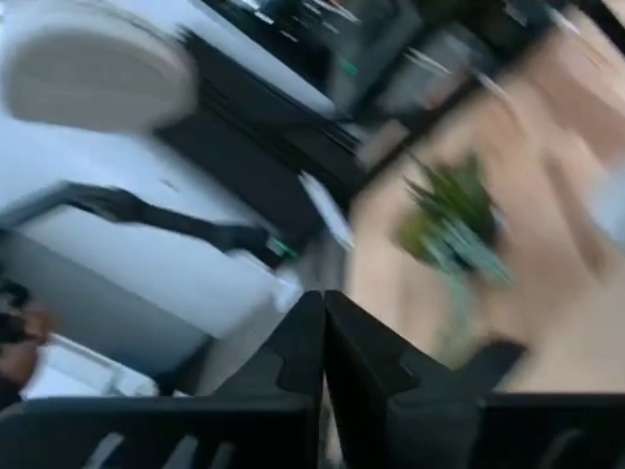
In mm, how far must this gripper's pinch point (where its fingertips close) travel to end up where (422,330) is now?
387

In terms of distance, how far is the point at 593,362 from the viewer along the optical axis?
0.256 m

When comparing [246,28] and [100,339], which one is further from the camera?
[100,339]

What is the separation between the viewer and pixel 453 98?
2.233 ft

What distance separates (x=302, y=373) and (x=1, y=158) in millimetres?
3805

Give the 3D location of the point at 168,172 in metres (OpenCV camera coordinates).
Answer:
(-1.161, -0.498, 3.333)

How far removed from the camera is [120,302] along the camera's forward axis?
13.037ft

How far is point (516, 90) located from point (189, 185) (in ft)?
10.218

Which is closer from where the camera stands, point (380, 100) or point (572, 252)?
point (572, 252)

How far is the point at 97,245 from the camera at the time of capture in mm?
3561

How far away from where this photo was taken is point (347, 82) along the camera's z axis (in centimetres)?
114.7

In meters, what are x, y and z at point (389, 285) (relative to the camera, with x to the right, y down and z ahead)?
(0.102, 0.069, 0.573)

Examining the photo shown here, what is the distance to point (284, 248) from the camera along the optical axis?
96.4cm

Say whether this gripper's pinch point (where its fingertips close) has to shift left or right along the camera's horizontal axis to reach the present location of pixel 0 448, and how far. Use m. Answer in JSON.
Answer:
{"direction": "left", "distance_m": 0.030}

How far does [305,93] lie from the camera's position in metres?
3.719

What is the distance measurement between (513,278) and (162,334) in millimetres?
4212

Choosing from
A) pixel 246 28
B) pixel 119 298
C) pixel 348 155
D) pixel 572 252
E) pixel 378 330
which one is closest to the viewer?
pixel 378 330

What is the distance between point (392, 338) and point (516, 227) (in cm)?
40.9

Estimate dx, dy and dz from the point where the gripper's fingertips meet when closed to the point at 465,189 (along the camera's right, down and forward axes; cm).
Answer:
(13.7, -6.0, 28.9)

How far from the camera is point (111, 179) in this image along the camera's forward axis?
317.1cm

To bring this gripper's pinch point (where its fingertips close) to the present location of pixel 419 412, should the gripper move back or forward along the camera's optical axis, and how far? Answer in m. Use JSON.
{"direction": "back", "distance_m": 0.061}

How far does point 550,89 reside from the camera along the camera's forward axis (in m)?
0.520

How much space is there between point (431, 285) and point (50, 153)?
3345 millimetres

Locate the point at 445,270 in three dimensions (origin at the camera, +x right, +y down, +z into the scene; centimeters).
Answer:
(13.0, 3.5, 42.4)

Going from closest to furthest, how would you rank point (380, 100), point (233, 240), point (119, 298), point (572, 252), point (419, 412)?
point (419, 412)
point (572, 252)
point (233, 240)
point (380, 100)
point (119, 298)

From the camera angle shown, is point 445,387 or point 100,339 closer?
point 445,387

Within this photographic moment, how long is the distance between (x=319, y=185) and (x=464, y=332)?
448 mm
